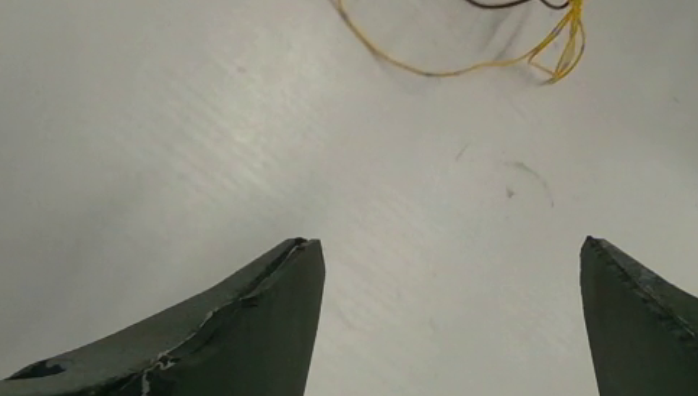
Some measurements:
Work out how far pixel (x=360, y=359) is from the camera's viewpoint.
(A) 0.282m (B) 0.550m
(A) 0.282m
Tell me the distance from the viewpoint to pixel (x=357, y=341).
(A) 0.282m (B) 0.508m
(A) 0.282m
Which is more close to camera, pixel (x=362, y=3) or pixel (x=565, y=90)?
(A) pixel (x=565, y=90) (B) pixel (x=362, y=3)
(B) pixel (x=362, y=3)
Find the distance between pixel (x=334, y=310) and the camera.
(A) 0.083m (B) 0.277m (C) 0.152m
(B) 0.277m
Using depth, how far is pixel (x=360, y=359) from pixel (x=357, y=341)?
0.008m
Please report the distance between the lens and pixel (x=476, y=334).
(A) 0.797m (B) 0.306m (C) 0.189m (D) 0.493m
(B) 0.306m
